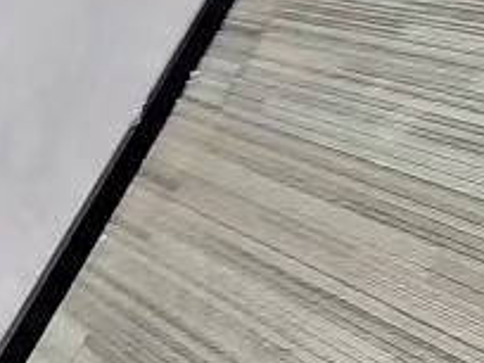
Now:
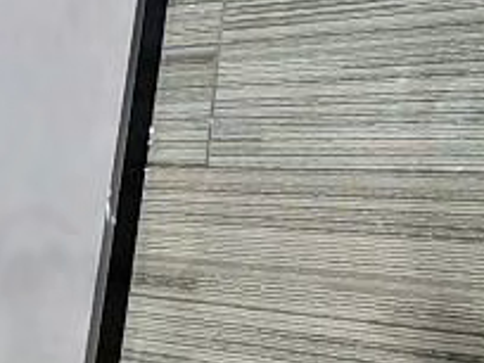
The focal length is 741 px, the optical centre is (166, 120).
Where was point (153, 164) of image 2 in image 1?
[185, 97]
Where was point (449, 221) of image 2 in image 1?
[359, 199]
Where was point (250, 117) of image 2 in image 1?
[263, 84]
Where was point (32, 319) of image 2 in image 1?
[46, 156]
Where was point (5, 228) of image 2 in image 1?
[47, 86]
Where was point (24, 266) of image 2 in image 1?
[53, 118]
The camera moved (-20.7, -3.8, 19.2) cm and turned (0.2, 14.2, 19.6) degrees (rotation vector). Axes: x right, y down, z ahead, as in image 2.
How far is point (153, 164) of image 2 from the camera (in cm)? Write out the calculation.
Same point in image 1: (185, 97)
Lens distortion: small
With the camera's turn undone = (185, 97) rotated by (-0.2, -14.2, -19.6) degrees = (-6, 126)
Parallax in x = -6 - 153 = -159 px
Pixels from centre = -6 - 166 = -172 px
Depth = (focal length × move right - pixels from centre × move ahead) / parallax = (741 × (-20.7) - (-172) × 19.2) / (-159) = (-15338.7 - (-3302.4)) / (-159) = -12036.3 / (-159) = 75.7 cm
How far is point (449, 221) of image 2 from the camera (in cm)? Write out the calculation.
Same point in image 1: (359, 199)
Lens distortion: small
With the camera's turn undone = (359, 199) rotated by (-0.2, -14.2, -19.6) degrees = (190, 162)
Parallax in x = 190 - 449 = -259 px
Pixels from centre = 190 - 166 = 24 px
Depth = (focal length × move right - pixels from centre × move ahead) / parallax = (741 × (-20.7) - 24 × 19.2) / (-259) = (-15338.7 - 460.8) / (-259) = -15799.5 / (-259) = 61.0 cm
